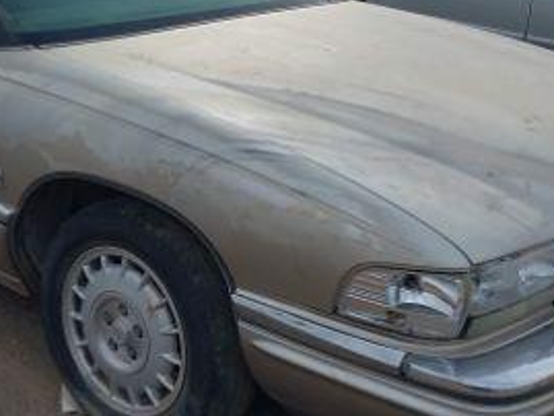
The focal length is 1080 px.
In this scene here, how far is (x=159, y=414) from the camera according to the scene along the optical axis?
9.75 feet

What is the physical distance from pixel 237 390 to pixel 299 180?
0.61 m

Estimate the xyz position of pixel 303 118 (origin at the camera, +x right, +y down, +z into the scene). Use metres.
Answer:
(0.07, -0.23, 2.80)

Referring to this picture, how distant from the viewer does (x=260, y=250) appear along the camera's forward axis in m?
2.57

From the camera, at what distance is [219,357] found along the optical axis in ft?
9.07

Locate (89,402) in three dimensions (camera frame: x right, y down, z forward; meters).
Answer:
(-0.54, 0.56, 3.15)

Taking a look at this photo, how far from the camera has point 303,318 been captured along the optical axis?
101 inches

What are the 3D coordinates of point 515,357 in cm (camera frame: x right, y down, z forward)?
(54, 34, 256)

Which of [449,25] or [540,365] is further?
[449,25]

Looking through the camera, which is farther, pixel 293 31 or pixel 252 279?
pixel 293 31

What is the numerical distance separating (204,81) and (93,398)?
0.97 metres

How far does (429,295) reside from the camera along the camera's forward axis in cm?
246

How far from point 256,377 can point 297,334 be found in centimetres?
23

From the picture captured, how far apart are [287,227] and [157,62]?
2.71 ft

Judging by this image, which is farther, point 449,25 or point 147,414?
point 449,25

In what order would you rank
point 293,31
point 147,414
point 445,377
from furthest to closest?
point 293,31
point 147,414
point 445,377

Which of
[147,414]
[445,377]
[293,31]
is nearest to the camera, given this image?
[445,377]

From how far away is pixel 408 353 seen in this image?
2482 mm

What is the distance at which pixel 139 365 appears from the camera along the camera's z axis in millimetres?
2977

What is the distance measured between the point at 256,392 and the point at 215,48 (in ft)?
3.45

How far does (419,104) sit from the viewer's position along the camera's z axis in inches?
119

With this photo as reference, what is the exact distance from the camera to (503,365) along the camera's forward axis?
2524mm

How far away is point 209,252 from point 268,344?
0.92 ft
